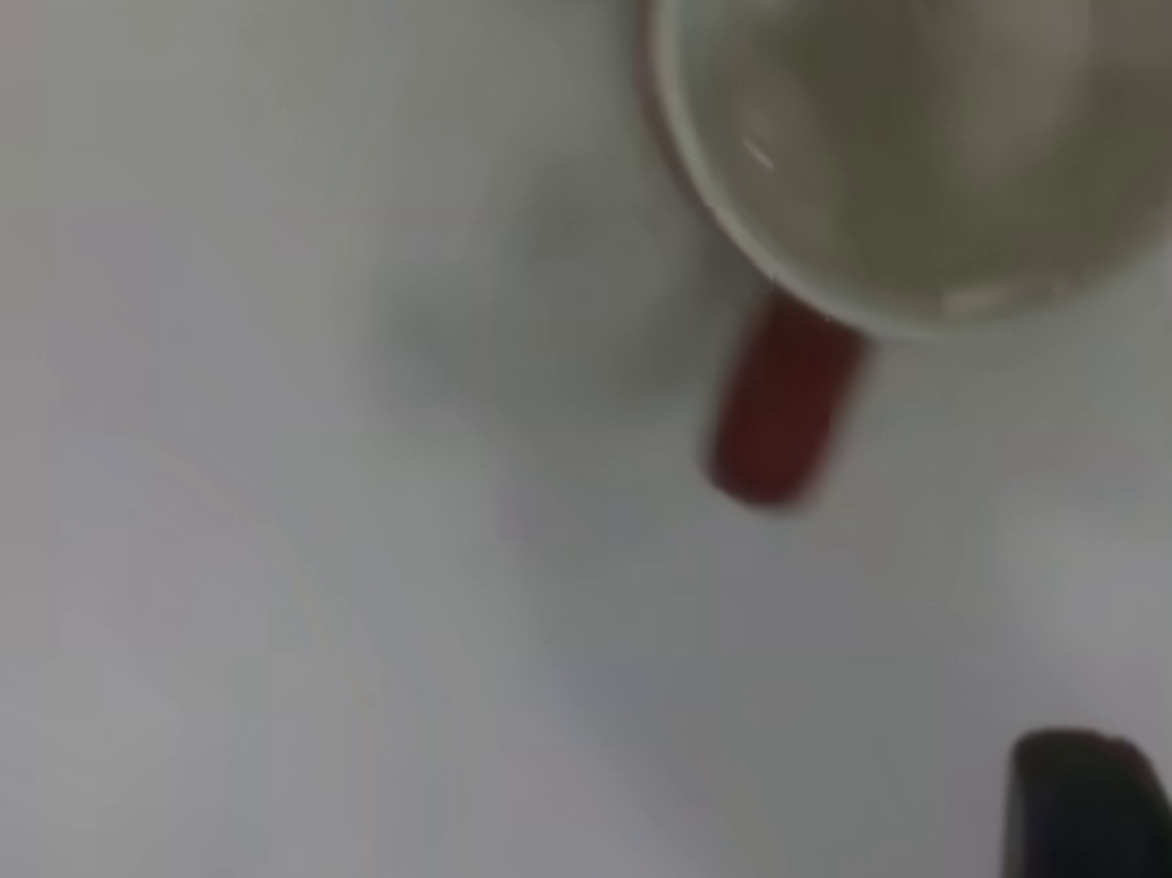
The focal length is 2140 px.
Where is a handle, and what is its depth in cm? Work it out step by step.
Position in the image: (792, 383)
Endpoints: (742, 502), (817, 317)
Span in pixels = sqrt((817 - 742)^2 + (502 - 317)^2) = 200 px
Actual span ≈ 3.5 cm
Depth = focal length * actual span / span in pixels = 2140 * 3.5 / 200 = 37.5 cm
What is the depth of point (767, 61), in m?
0.36
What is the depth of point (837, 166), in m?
0.37
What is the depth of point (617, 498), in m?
0.39
